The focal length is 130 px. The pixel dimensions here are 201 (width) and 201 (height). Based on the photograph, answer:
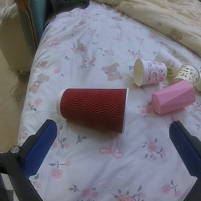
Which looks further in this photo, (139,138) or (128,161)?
(139,138)

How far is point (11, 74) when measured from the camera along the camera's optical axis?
96.4cm

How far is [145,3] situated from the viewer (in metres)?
0.518

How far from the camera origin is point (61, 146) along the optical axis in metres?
0.244

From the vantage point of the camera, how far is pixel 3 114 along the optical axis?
2.557 feet

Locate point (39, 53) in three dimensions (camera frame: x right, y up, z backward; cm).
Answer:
(-19.9, 14.3, -37.5)

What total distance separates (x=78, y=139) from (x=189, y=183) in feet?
0.817

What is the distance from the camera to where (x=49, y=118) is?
0.856ft

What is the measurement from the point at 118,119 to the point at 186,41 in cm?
45.7

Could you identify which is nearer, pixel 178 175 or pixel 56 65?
pixel 178 175

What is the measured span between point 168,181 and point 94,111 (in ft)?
0.662

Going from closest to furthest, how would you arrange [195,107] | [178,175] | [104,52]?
[178,175] → [195,107] → [104,52]

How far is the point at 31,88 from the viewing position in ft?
0.988

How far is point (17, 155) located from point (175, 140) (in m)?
0.117

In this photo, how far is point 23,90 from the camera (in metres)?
0.882

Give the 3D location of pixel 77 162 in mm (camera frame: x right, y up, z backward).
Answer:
(-44, -115, -225)

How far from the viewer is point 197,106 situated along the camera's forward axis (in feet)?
0.984

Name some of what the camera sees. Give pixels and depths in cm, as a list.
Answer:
- floral bed sheet [90, 48]: 40.6 cm
- red ripple cup [93, 110]: 21.9 cm
